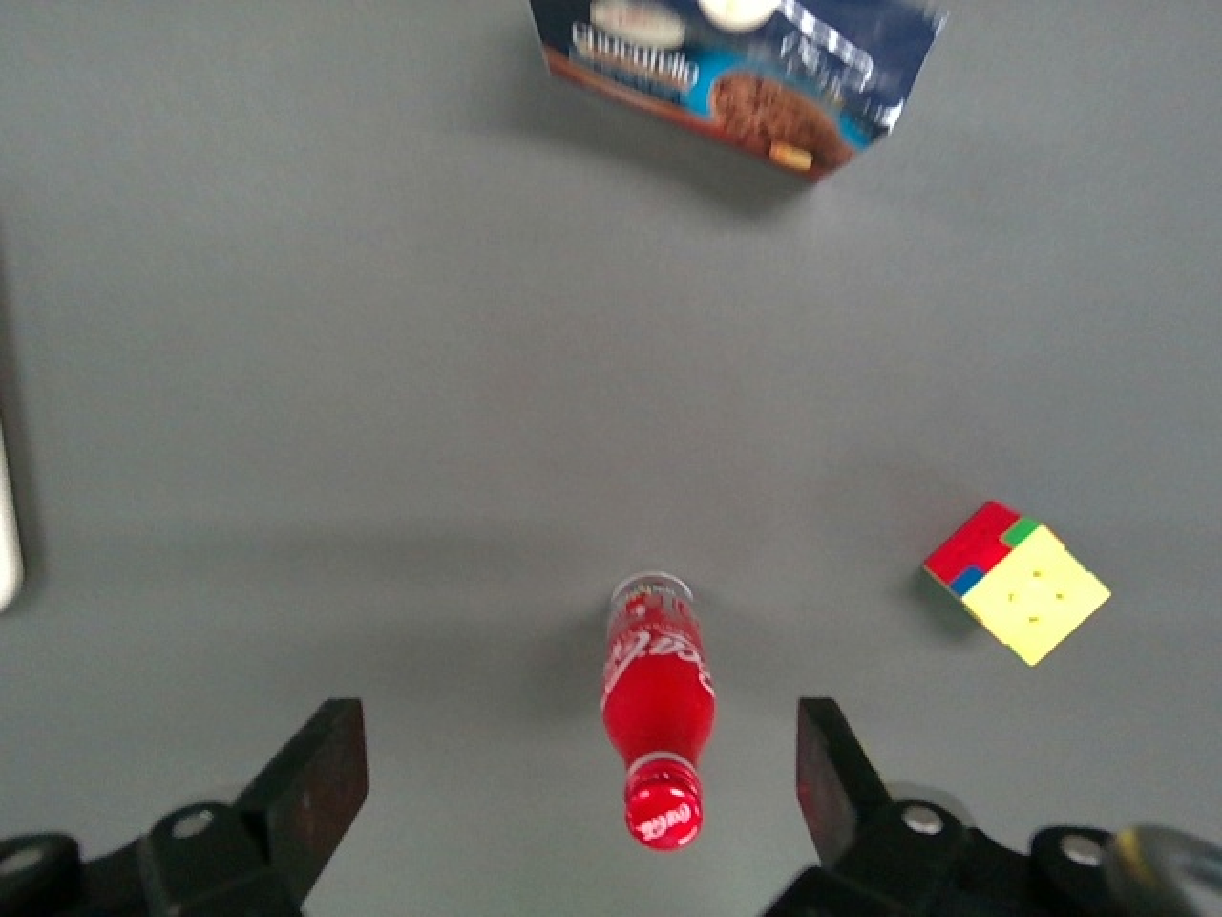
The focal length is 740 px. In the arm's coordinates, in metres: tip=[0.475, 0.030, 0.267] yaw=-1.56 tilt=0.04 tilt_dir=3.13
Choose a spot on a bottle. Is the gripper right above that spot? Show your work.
Bottle: at (659, 705)
Where the gripper would land: (605, 469)
Gap right in the image ≈ 0.024 m
Gap up in the image ≈ -0.077 m
Image right, in the arm's axes = (cos(yaw), sin(yaw)) = (cos(-1.56), sin(-1.56)) = (0.011, -1.000)
Image up, in the arm's axes = (-sin(yaw), cos(yaw)) = (1.000, 0.011)
Move = gap right × image right + gap up × image up = 0.024 × (0.011, -1.000) + (-0.077) × (1.000, 0.011) = (-0.077, -0.025) m
Goal = tip + move = (0.475, 0.030) + (-0.077, -0.025) = (0.398, 0.005) m
Distance to move = √((-0.077)² + (-0.025)²) = 0.081 m
Lined up (within 0.02 m)? 0.081 ≥ 0.02, so no
